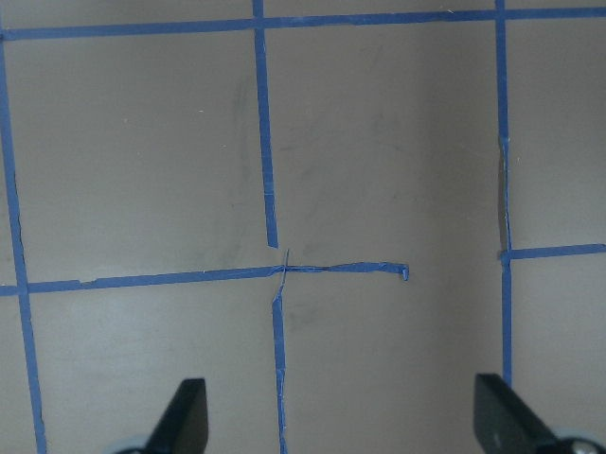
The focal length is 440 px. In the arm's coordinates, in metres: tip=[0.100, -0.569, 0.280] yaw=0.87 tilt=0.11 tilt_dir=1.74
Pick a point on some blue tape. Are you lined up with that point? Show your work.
Blue tape: at (5, 113)
Going straight down, the gripper lands at: (300, 279)
Gap right in the image ≈ -0.275 m
Gap up in the image ≈ 0.167 m
Image right, in the arm's axes = (cos(yaw), sin(yaw)) = (cos(0.87), sin(0.87)) = (0.645, 0.764)
Image up, in the arm's axes = (-sin(yaw), cos(yaw)) = (-0.764, 0.645)
Move = gap right × image right + gap up × image up = -0.275 × (0.645, 0.764) + 0.167 × (-0.764, 0.645) = (-0.305, -0.102) m
Target = tip + move = (0.100, -0.569) + (-0.305, -0.102) = (-0.205, -0.671) m
Length of the move = √((-0.305)² + (-0.102)²) = 0.322 m
Lined up (within 0.02 m)? 0.322 ≥ 0.02, so no
